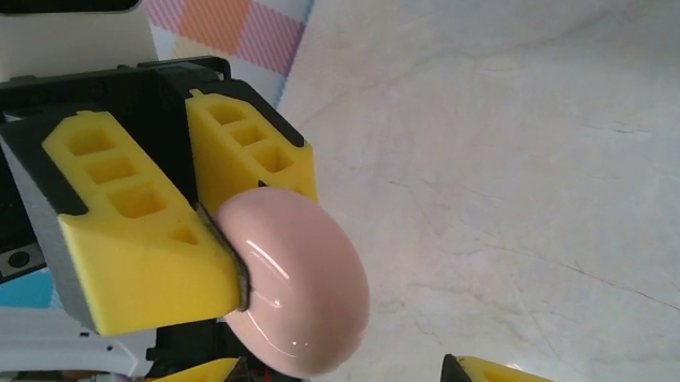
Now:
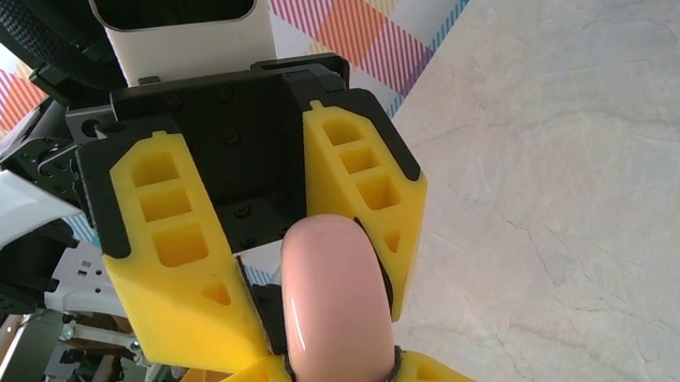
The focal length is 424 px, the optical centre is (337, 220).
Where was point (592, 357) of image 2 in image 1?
[478, 299]
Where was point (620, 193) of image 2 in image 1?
[477, 131]
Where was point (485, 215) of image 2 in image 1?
[370, 180]
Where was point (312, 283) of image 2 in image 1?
moved
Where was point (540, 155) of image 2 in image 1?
[408, 108]
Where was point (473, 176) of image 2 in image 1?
[355, 143]
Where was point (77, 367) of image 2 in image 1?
out of view
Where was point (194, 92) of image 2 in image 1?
moved
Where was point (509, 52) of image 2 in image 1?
[368, 11]
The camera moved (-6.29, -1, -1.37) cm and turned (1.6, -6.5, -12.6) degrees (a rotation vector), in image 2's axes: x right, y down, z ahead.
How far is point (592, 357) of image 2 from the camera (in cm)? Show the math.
In image 1: (478, 299)
Lens distortion: small
Corrected for the turn = (478, 299) rotated by (-1.6, 6.5, 12.6) degrees = (511, 351)
Shift in x = 511 − 592 = -81 px
Pixels from centre = 511 − 337 = 174 px
Depth = (focal length × move right − pixels from centre × move ahead) / shift = (424 × (-6.29) − 174 × (-1.37)) / (-81) = (-2666.96 − (-238.38)) / (-81) = -2428.58 / (-81) = 30.0 cm
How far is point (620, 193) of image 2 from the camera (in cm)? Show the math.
In image 1: (477, 131)
Lens distortion: small
Corrected for the turn = (477, 131) rotated by (-1.6, 6.5, 12.6) degrees = (547, 179)
Shift in x = 547 − 620 = -73 px
Pixels from centre = 547 − 337 = 210 px
Depth = (focal length × move right − pixels from centre × move ahead) / shift = (424 × (-6.29) − 210 × (-1.37)) / (-73) = (-2666.96 − (-287.7)) / (-73) = -2379.26 / (-73) = 32.6 cm
